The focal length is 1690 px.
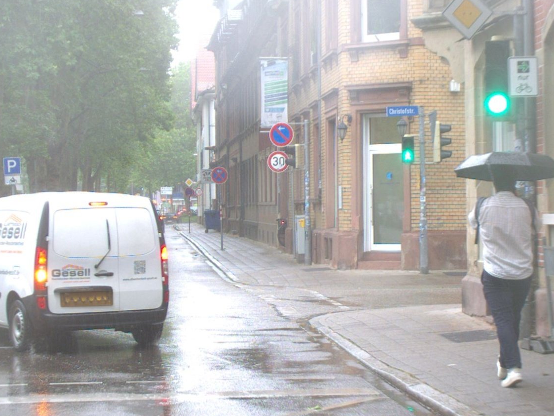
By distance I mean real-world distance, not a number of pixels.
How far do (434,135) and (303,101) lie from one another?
49.3 feet

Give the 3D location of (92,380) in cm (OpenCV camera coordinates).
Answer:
(-206, 191, 1872)

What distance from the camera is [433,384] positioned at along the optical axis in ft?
47.3

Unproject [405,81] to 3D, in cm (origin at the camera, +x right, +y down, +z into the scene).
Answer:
(273, -267, 3624)

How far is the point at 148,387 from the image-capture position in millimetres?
18894

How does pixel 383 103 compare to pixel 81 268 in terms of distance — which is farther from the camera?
pixel 383 103

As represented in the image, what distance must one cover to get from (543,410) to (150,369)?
7.48 m

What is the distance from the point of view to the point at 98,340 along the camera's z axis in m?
18.8

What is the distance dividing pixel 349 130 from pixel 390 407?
27.0 metres

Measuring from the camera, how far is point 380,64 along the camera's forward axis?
121ft

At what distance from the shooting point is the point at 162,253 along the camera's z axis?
19.1 meters

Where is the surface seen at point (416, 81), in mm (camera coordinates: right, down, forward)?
(2946, -2660, 36029)

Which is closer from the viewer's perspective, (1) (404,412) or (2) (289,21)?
(1) (404,412)

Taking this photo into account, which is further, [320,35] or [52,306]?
[320,35]

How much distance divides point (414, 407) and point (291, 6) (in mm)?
41960

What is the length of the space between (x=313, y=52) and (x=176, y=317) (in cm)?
2966

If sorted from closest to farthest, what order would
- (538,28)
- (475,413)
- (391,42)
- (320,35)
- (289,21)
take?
1. (475,413)
2. (538,28)
3. (391,42)
4. (320,35)
5. (289,21)

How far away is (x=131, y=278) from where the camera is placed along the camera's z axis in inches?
745

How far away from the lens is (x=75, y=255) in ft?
61.2

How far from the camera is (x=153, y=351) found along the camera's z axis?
1886cm

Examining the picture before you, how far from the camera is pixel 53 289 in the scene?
18.7m

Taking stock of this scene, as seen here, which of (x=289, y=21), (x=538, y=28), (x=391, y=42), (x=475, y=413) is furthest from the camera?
(x=289, y=21)

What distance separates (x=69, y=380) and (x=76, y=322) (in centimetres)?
65
